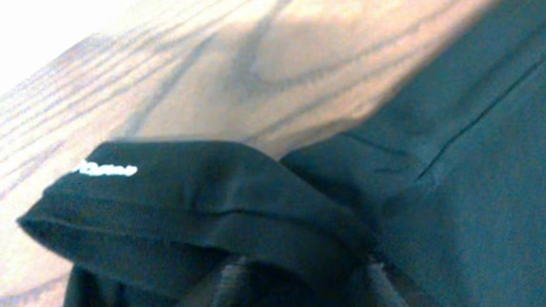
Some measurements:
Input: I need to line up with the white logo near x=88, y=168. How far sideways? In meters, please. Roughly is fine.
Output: Left by 0.10 m
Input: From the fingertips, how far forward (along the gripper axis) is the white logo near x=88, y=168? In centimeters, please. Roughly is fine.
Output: 5 cm
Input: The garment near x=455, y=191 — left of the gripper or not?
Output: No
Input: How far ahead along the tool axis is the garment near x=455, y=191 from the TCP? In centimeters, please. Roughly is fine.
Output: 4 cm
